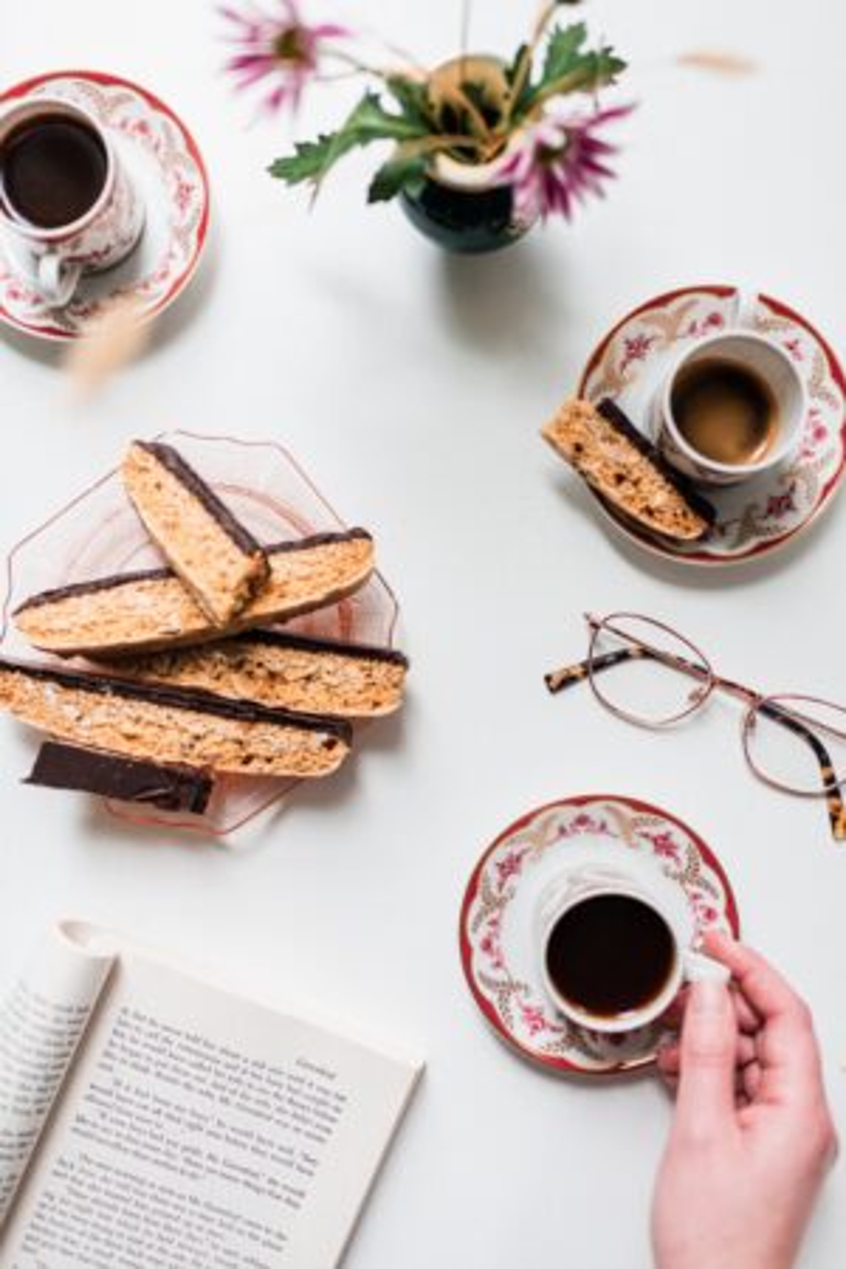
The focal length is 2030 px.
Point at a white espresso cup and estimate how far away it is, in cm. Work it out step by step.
Location: (644, 892)
Endpoints: (585, 861), (661, 1013)
Apparent size = √((661 - 585)² + (1013 - 861)²) = 170 px
Physical size ≈ 7.1 cm
Distance from the camera = focal length × physical size / apparent size = 2030 × 7.1 / 170 = 84.8 cm
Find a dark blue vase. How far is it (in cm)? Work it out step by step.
Location: (463, 215)
Endpoints: (404, 207), (528, 227)
Apparent size = √((528 - 404)² + (227 - 207)²) = 126 px
Physical size ≈ 5.0 cm
Distance from the camera = focal length × physical size / apparent size = 2030 × 5.0 / 126 = 80.6 cm
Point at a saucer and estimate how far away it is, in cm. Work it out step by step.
Location: (517, 915)
Endpoints: (503, 1039), (644, 802)
Apparent size = √((644 - 503)² + (1039 - 802)²) = 276 px
Physical size ≈ 11.6 cm
Distance from the camera = focal length × physical size / apparent size = 2030 × 11.6 / 276 = 85.3 cm
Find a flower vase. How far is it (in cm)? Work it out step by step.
Location: (463, 181)
Endpoints: (466, 57), (466, 252)
Apparent size = 252 - 57 = 195 px
Physical size ≈ 7.7 cm
Distance from the camera = focal length × physical size / apparent size = 2030 × 7.7 / 195 = 80.2 cm
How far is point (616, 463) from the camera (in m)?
0.843
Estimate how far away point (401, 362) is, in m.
0.868
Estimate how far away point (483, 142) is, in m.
0.777
